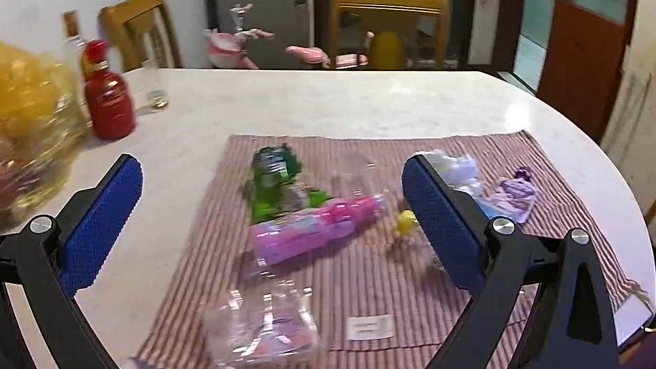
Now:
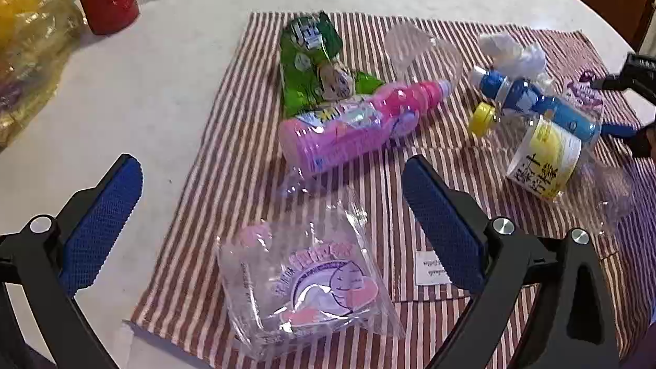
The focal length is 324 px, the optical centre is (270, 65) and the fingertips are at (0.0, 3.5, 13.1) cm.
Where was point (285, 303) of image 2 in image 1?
[249, 342]
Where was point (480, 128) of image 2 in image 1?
[403, 229]
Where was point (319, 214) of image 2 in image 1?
[276, 289]
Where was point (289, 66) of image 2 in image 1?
[258, 184]
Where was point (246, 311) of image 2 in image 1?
[222, 349]
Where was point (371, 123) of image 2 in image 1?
[315, 228]
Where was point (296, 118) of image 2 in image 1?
[261, 224]
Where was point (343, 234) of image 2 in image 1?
[292, 302]
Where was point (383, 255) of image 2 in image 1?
[322, 318]
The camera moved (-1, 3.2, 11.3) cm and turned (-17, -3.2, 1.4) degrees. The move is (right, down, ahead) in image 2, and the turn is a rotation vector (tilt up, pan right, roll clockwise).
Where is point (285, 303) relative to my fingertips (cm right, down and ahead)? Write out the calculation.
In image 1: (249, 342)
Lens distortion: too large to triangulate
Depth by eye: about 15.1 cm
Right of the camera: about 0.9 cm
Down from the camera: about 13.9 cm
From the fingertips = (right, down, depth) - fingertips = (0.9, 13.9, 15.1) - (0.0, 3.5, 13.1) = (0.9, 10.4, 2.0) cm
Between the fingers? no
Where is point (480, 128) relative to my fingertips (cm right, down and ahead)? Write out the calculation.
In image 1: (403, 229)
Lens distortion: too large to triangulate
Depth by eye: about 24.1 cm
Right of the camera: about 18.9 cm
Down from the camera: about 5.6 cm
From the fingertips = (right, down, depth) - fingertips = (18.9, 5.6, 24.1) - (0.0, 3.5, 13.1) = (18.9, 2.1, 11.0) cm
Between the fingers? no
